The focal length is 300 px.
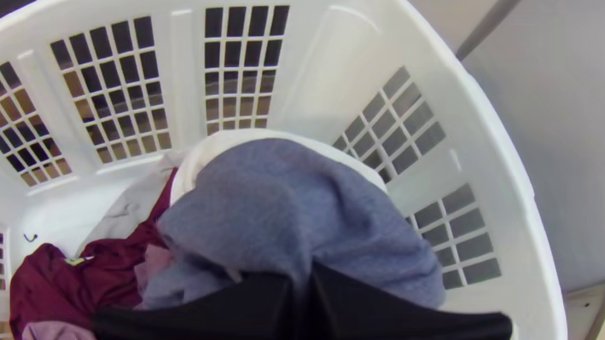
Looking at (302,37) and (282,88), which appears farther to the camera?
(282,88)

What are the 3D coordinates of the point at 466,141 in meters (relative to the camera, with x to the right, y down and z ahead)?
(0.125, -0.024, 0.200)

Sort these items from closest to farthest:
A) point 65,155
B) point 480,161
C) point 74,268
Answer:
point 480,161
point 74,268
point 65,155

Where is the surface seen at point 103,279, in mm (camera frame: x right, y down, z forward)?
(-204, 108, 235)

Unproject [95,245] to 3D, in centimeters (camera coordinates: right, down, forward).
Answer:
(-24.1, 8.4, 27.4)

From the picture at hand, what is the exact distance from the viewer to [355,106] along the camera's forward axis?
1.009 ft

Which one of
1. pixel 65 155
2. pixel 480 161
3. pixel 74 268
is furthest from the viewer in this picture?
pixel 65 155

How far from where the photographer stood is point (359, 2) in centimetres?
25.3

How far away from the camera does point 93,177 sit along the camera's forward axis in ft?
1.047

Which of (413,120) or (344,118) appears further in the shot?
(344,118)

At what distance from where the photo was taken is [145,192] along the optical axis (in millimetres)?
341

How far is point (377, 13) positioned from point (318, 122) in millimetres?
150

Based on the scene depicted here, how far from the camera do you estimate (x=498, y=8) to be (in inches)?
12.56

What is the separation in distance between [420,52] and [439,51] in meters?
0.019

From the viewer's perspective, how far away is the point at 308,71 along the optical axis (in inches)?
12.50

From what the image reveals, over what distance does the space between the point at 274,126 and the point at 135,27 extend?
0.730ft

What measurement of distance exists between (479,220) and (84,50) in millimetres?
359

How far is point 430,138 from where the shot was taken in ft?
0.763

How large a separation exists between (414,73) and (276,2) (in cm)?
13.8

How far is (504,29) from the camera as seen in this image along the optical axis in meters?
0.322

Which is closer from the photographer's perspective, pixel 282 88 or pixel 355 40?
pixel 355 40

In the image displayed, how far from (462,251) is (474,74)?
32.2cm

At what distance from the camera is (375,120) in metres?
0.288
